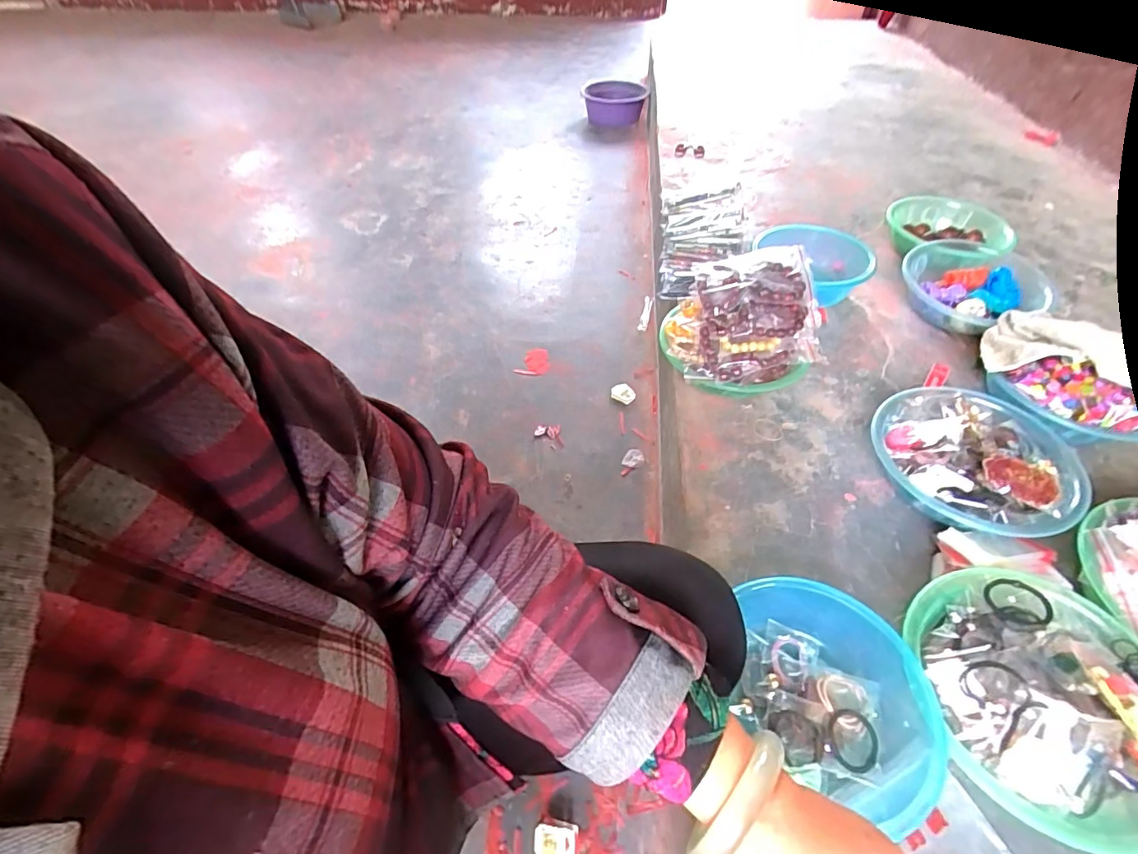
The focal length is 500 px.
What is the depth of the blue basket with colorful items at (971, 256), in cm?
93.2
